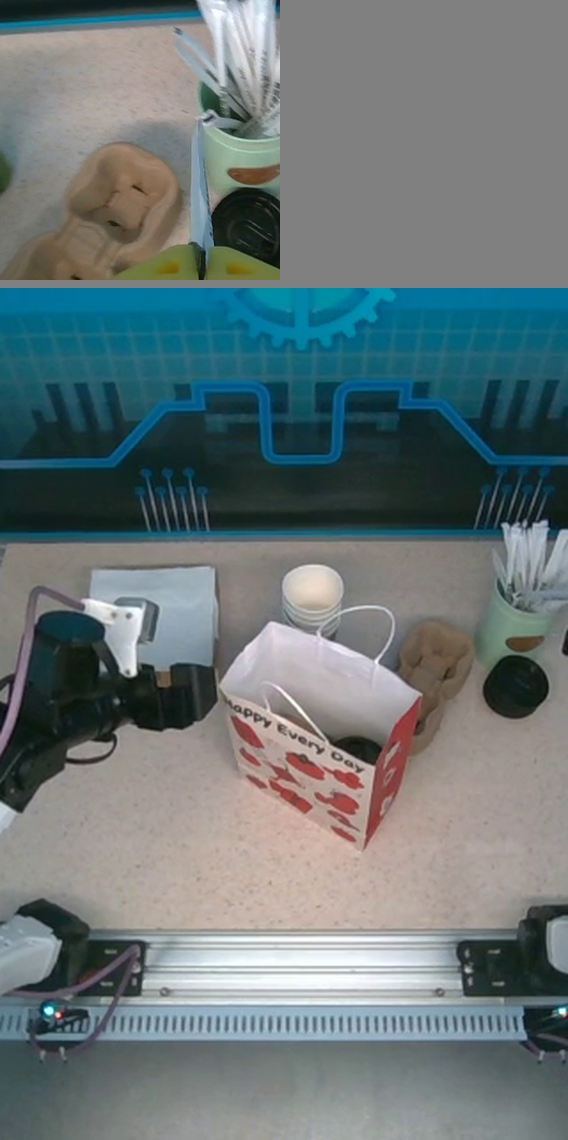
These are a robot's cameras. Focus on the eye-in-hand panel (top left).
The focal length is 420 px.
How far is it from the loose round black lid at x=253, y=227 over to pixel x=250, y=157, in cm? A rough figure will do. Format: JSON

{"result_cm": 9}

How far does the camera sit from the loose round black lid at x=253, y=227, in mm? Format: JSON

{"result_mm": 432}

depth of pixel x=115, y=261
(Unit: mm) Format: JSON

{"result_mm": 400}

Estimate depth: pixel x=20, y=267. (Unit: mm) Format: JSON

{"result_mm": 415}

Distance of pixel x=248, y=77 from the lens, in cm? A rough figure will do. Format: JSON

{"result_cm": 39}

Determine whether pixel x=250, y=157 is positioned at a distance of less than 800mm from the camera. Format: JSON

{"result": true}

